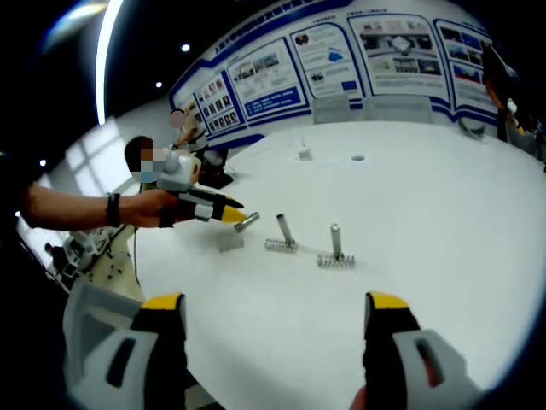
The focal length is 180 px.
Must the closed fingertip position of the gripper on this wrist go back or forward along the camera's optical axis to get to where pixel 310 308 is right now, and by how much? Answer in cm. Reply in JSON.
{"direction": "forward", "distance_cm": 6.1}

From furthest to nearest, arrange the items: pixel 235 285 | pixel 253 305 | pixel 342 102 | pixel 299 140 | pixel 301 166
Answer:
pixel 342 102, pixel 299 140, pixel 301 166, pixel 235 285, pixel 253 305

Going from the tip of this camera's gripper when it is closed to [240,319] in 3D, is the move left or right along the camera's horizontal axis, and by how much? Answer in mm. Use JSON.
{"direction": "left", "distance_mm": 50}

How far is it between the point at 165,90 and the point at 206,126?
1.928m

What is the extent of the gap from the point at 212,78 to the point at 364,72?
98.24 inches

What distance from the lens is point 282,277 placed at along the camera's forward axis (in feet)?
0.781

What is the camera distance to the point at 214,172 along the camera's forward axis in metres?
0.615

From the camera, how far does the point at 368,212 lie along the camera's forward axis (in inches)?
11.17

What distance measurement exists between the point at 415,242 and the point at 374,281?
3.62 inches

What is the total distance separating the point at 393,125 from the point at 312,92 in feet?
5.244

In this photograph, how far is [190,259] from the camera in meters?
0.331

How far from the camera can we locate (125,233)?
2823mm

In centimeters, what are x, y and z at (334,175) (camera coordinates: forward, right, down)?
(42.4, 14.7, -9.0)

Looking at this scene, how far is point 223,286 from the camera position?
0.829 ft

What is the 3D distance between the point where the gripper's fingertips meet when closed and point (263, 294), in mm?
112

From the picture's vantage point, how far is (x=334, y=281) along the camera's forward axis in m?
0.206

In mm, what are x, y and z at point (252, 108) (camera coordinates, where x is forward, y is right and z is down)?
(2502, -377, -1634)

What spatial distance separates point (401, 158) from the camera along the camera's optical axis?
1.293 feet

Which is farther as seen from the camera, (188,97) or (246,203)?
(188,97)

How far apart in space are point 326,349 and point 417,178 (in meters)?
0.384

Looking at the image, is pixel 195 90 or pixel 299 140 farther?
pixel 195 90

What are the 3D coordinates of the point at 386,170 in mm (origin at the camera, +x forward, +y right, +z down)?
(371, 269, -101)

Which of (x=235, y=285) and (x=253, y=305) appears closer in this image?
(x=253, y=305)

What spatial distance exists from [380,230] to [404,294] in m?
0.113

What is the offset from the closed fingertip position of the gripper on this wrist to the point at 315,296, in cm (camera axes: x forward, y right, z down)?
(7.3, 4.4, 4.2)

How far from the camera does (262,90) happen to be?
2.186m

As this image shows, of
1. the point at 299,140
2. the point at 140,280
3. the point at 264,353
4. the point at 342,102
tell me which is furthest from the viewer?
the point at 342,102
